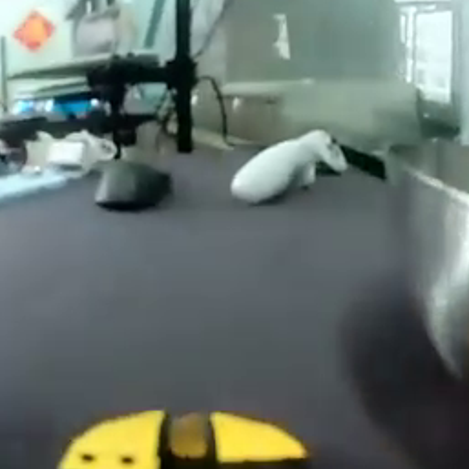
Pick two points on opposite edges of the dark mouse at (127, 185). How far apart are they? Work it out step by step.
Real size ≈ 7.2 cm
Opposite edges: (97, 185), (170, 185)
Size in pixels = 170 - 97 = 73 px
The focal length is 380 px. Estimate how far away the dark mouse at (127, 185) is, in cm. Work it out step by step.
Distance = focal length × real size / size in pixels = 380 × 7.2 / 73 = 37.5 cm
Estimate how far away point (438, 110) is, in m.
0.509
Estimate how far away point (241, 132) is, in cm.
104.3
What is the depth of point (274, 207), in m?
0.358
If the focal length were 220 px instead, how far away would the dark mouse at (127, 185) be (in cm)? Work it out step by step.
Distance = focal length × real size / size in pixels = 220 × 7.2 / 73 = 21.7 cm
